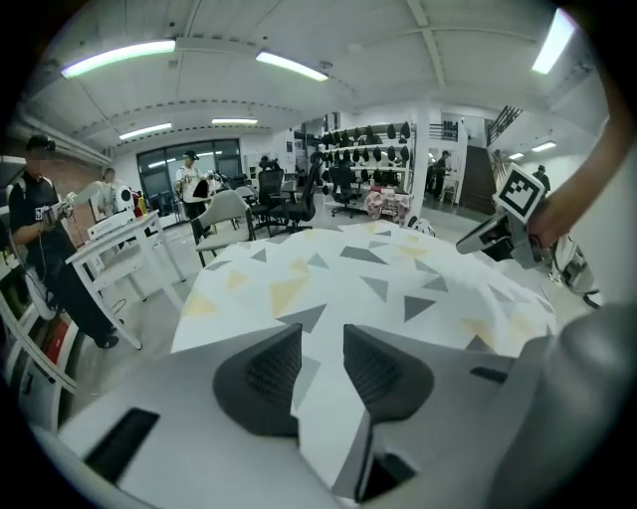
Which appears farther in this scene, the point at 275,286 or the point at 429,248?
the point at 429,248

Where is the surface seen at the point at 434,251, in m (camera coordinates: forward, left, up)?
(0.371, -0.321, 0.009)

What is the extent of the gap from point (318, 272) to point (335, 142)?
140.81 inches

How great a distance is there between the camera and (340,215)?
324.3 centimetres

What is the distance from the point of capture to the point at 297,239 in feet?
1.490

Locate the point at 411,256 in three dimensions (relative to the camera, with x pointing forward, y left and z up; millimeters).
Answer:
(352, -230, -7)

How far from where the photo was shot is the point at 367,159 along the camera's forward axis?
100.62 inches

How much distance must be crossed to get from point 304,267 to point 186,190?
114.94 inches

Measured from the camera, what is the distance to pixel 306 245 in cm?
42.1

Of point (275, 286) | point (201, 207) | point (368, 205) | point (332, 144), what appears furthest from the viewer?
point (332, 144)

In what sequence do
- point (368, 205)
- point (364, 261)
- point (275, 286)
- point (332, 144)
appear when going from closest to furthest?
point (275, 286)
point (364, 261)
point (368, 205)
point (332, 144)

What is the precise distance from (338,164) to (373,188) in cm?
146.6

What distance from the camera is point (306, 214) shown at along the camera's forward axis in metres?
1.801

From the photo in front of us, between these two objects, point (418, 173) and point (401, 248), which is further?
point (418, 173)

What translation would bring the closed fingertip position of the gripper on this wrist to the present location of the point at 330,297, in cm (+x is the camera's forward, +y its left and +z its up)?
(14.2, -0.8, -2.2)

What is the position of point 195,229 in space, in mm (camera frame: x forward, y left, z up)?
(1028, 1045, 208)

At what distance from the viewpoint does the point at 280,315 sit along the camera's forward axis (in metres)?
0.222

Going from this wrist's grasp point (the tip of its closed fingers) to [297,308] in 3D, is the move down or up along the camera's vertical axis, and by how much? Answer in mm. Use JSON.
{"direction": "down", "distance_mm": 35}

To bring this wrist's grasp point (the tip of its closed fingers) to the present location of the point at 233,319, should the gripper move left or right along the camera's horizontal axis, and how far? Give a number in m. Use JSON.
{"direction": "left", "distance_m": 0.150}

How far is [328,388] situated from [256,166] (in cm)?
619.9

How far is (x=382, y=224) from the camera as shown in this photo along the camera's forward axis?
1.818ft

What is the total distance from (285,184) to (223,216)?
1.474 metres

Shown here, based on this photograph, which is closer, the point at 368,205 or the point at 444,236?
the point at 368,205

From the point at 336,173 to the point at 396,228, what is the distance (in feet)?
8.535

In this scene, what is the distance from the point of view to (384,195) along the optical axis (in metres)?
1.469

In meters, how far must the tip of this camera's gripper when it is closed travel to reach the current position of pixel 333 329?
0.103

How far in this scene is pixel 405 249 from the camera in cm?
38.6
